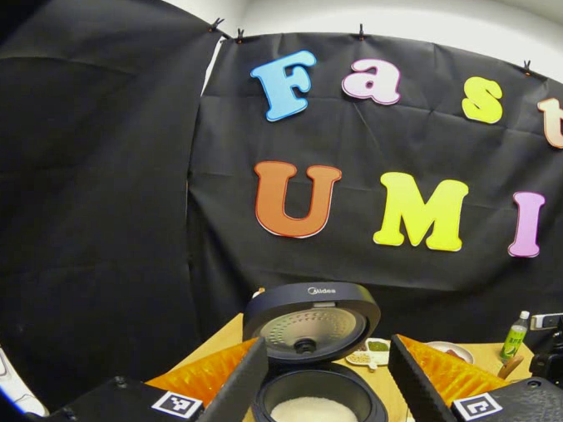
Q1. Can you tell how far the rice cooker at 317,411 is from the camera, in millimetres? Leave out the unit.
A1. 377

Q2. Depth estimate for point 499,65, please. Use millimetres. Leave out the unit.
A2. 636

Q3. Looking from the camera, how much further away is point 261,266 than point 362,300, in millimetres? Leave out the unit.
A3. 615

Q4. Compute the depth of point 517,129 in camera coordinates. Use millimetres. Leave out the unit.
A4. 644

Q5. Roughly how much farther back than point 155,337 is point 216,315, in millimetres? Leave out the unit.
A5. 181

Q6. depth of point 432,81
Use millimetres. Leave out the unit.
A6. 735

